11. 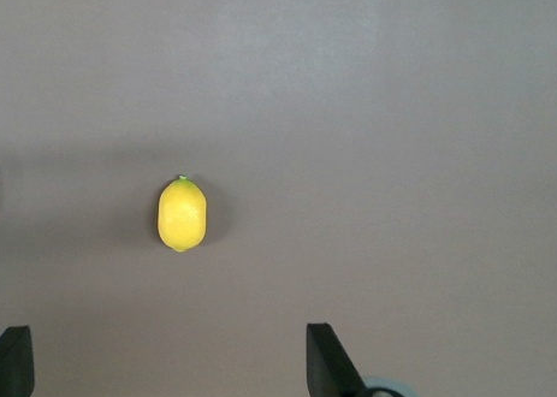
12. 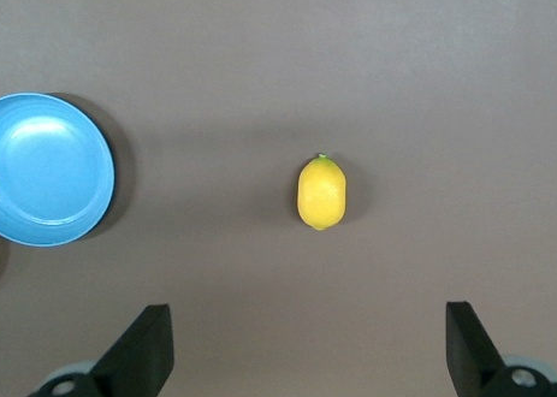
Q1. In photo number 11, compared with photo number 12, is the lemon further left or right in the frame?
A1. left

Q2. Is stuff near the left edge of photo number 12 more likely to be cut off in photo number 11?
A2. yes

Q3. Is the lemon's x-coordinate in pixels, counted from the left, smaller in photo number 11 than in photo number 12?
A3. yes

